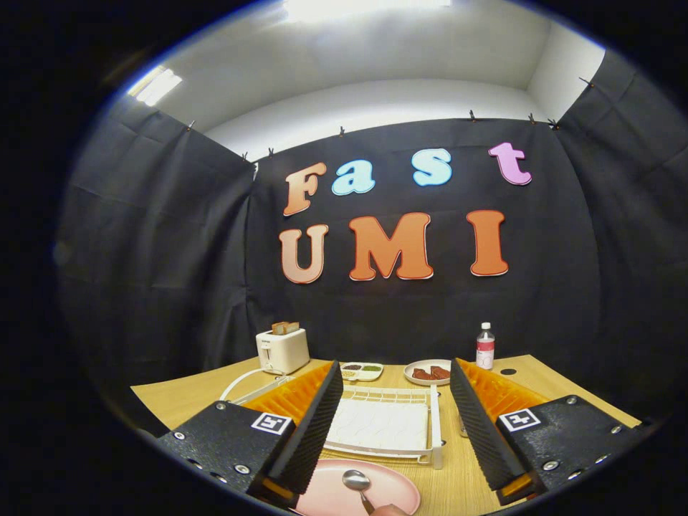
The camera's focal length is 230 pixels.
How far does the white toaster near (x=282, y=349) lie from the point of view of this shot in centimeters? Roughly is fine. Use a full sentence.
=> The scene depth at the white toaster near (x=282, y=349) is 65 centimetres.
does point (x=330, y=312) sit closer to the lens than the white dish rack near (x=387, y=426) does
Write 1 for yes and 0 for no.
=> 0
how far between the small divided dish near (x=361, y=370) and point (x=501, y=215)
I need it in centimeters. Roughly is fine. Use a full sentence.
=> The vector from the small divided dish near (x=361, y=370) to point (x=501, y=215) has a length of 82 centimetres.
Estimate the extra distance from the camera to point (x=284, y=118) compared with point (x=501, y=215). I need it in centimeters. Roughly is fine. Use a full sentence.
=> The difference in camera distance, point (x=284, y=118) minus point (x=501, y=215), is 89 centimetres.
what depth is the small divided dish near (x=361, y=370) at
I need it in centimeters. Roughly is fine. Use a full sentence.
=> The range from the camera to the small divided dish near (x=361, y=370) is 66 centimetres.
How far into the scene is point (x=253, y=241), counting from the camera in centimeters? Roughly is fine. Tell me briefly.
=> Point (x=253, y=241) sits 121 centimetres from the camera.
